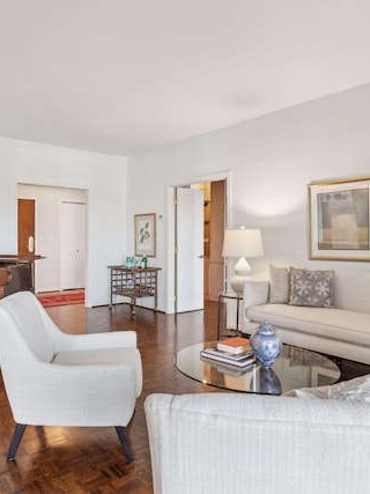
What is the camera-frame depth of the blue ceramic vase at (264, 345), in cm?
218.0
